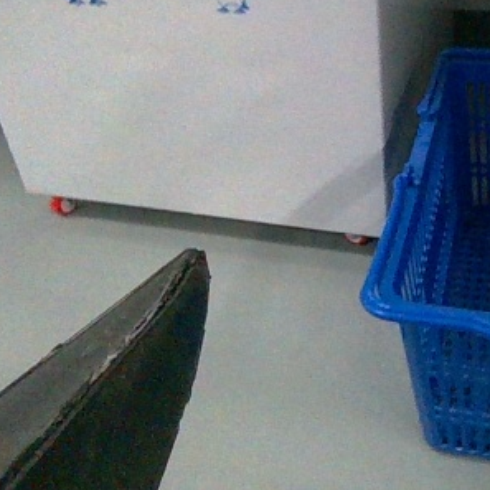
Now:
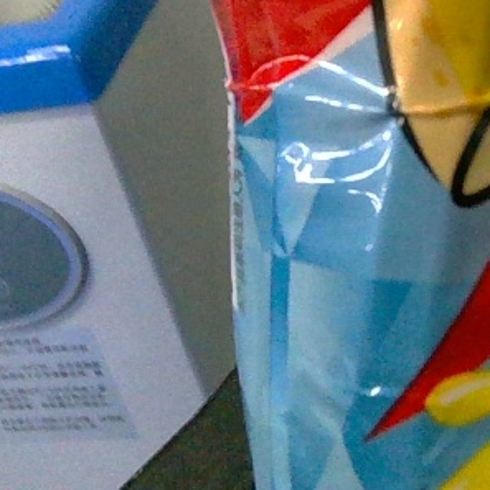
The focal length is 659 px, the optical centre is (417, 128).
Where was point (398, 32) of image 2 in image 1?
out of view
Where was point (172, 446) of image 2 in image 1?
on the gripper
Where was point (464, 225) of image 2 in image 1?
out of view
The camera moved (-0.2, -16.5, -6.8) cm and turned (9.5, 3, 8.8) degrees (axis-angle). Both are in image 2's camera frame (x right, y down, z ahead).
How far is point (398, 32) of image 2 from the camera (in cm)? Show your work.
In image 1: out of view, so can't triangulate
Depth ≈ 6.2 cm
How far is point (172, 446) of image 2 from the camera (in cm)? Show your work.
In image 1: it moves with the camera, so can't triangulate
Depth ≈ 6.7 cm
